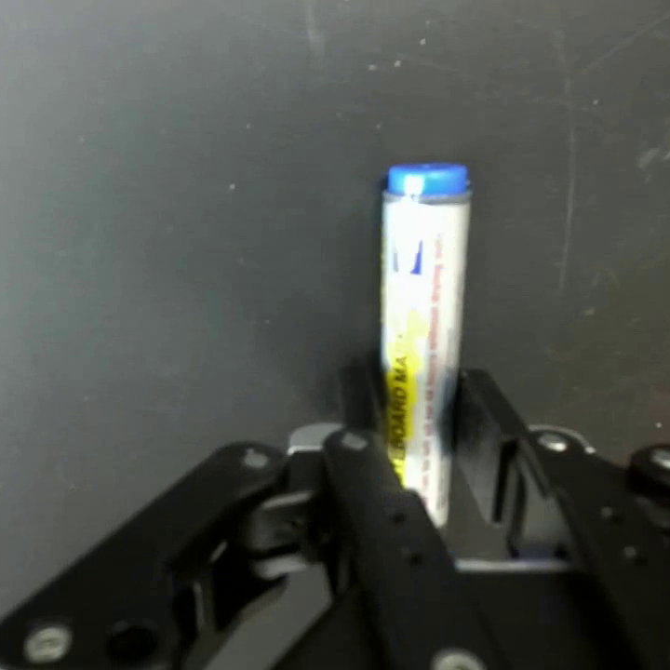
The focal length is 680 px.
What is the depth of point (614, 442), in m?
0.201
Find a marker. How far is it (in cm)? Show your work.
Position in the image: (424, 278)
Endpoints: (380, 342), (460, 347)
Size in the image = √((460 − 380)² + (347 − 342)²) = 80 px
Actual size ≈ 1.9 cm
Depth = focal length × actual size / size in the image = 680 × 1.9 / 80 = 16.1 cm
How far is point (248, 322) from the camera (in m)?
0.168
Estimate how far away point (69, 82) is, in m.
0.143
